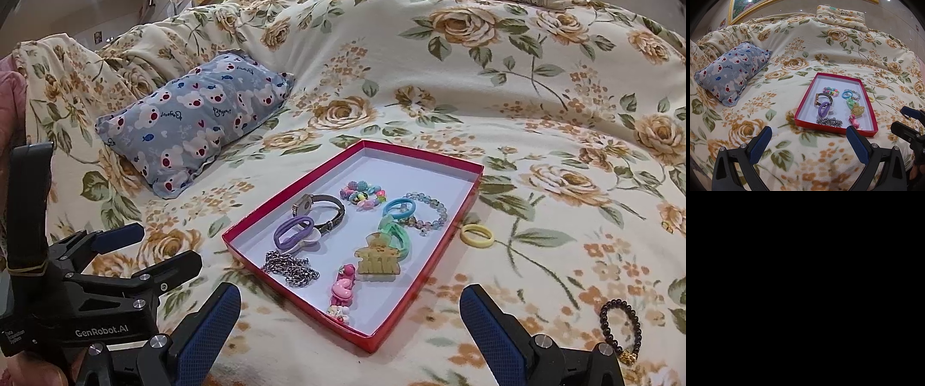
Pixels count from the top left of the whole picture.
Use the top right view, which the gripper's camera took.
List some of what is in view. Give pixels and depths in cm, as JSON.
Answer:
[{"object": "red tray", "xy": [801, 107], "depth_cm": 25.7}, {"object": "floral blanket", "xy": [792, 51], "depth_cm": 58.1}]

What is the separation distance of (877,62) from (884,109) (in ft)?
1.734

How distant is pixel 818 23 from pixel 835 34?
0.503 ft

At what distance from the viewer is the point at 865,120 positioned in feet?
0.730

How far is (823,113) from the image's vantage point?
240 millimetres

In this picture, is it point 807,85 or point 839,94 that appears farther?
point 807,85

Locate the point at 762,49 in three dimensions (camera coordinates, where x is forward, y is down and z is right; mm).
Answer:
(622, -446, -400)

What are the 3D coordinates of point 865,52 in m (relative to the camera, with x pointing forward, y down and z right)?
(0.532, -0.378, 0.448)

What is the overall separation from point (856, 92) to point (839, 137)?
219 millimetres

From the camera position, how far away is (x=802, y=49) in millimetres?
572

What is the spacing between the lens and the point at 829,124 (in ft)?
0.726

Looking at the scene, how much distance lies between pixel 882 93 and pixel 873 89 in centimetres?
5.6

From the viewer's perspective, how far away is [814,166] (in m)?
0.132

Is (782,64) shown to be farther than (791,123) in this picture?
Yes

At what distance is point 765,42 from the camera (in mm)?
599

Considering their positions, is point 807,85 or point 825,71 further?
point 825,71

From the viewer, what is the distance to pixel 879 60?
522 mm

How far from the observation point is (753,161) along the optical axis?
0.185 feet
